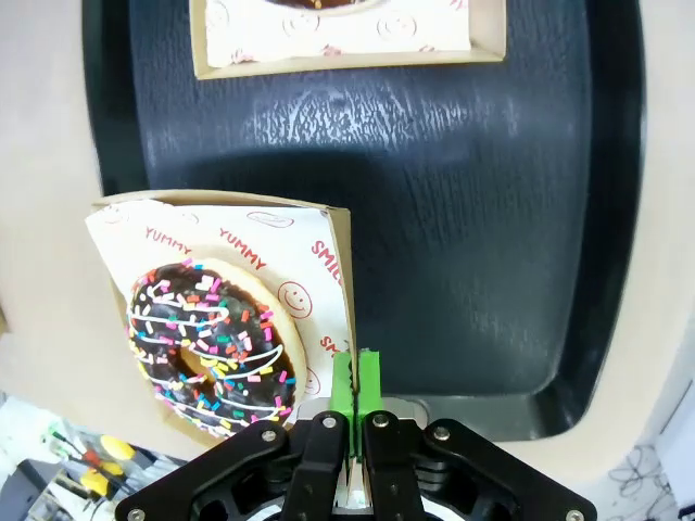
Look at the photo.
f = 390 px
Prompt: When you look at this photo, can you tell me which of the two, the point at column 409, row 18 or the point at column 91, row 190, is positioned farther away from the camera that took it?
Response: I think the point at column 91, row 190.

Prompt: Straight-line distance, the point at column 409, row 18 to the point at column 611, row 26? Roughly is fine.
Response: approx 10 centimetres

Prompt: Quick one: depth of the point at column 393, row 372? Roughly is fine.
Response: 24 centimetres from the camera.

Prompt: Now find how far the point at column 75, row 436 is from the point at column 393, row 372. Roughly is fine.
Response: Roughly 78 centimetres in a straight line.

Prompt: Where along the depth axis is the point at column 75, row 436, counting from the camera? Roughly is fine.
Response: That's 63 centimetres.

